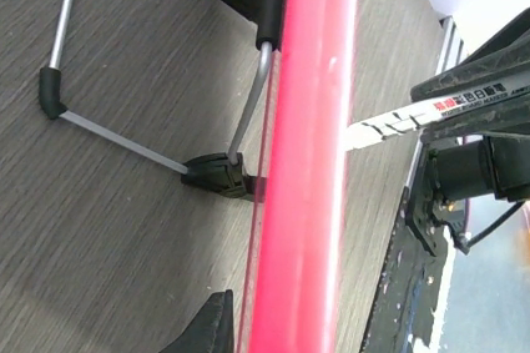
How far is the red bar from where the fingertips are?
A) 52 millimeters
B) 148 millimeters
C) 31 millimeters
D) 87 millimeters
D
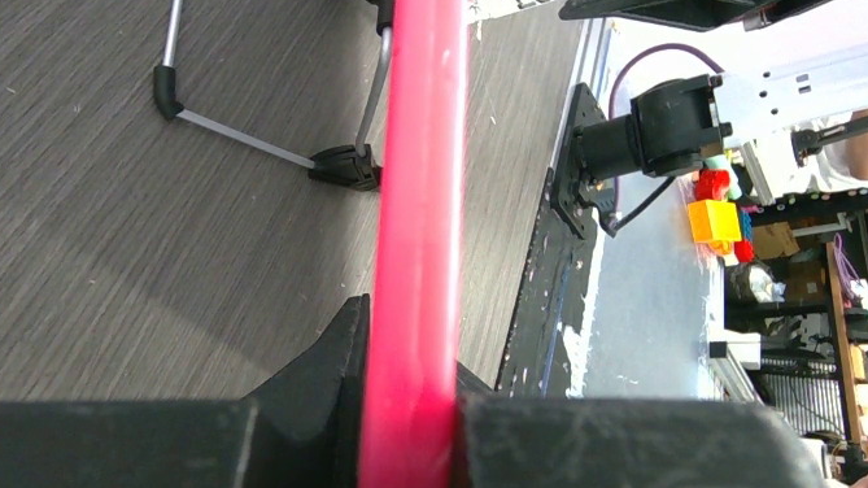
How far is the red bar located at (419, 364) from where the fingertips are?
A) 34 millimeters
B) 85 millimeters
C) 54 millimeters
B
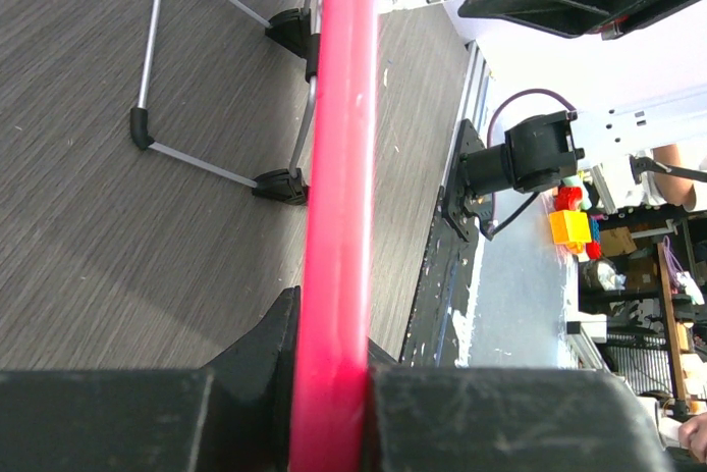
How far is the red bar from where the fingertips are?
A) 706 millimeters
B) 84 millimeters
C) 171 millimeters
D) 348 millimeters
B
